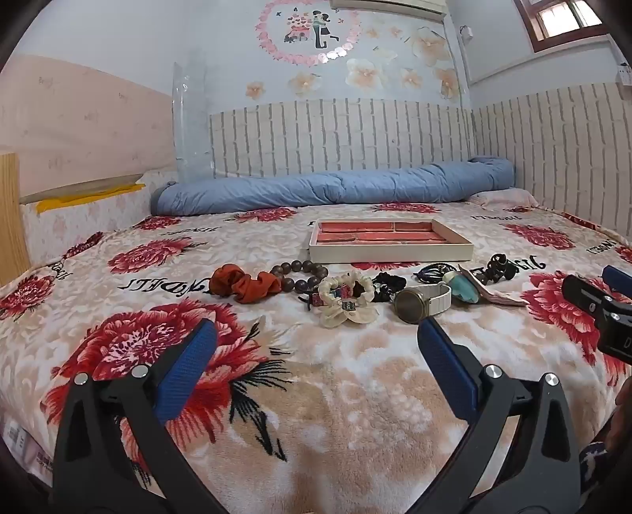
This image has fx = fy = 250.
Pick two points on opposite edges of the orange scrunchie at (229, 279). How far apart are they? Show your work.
True size ~ 9.4 cm
Edge pixels: (211, 277), (277, 293)
Apparent size = sqrt((277 - 211)**2 + (293 - 277)**2) = 68 px
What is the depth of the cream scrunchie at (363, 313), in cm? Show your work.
True size ~ 5.9 cm
Edge pixels: (322, 301), (374, 295)
Apparent size = sqrt((374 - 322)**2 + (301 - 295)**2) = 52 px
Depth = focal length * true size / apparent size = 250 * 5.9 / 52 = 28.4 cm
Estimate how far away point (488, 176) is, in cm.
97.4
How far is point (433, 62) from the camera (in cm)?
118.3
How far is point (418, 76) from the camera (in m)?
1.236
